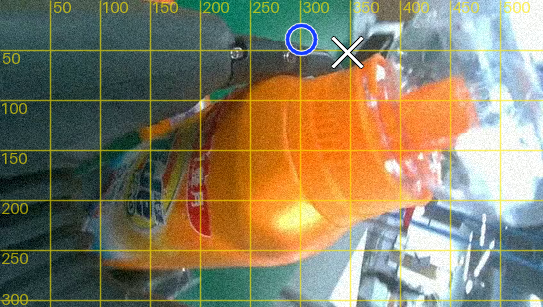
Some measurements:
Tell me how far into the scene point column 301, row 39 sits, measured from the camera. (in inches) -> 20.1
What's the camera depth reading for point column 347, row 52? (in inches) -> 27.1
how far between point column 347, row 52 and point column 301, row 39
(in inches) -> 8.8
